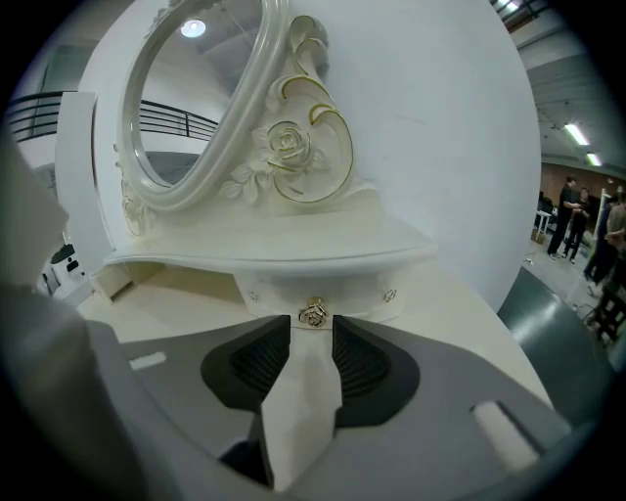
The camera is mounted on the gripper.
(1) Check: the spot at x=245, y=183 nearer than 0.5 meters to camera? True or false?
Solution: true
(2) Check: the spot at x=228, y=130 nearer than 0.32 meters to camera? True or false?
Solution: true
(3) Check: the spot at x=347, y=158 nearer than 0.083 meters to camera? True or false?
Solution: false
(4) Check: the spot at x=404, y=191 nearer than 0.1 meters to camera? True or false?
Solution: false
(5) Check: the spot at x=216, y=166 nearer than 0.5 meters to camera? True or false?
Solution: true
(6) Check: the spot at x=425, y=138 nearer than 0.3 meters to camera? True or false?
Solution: true
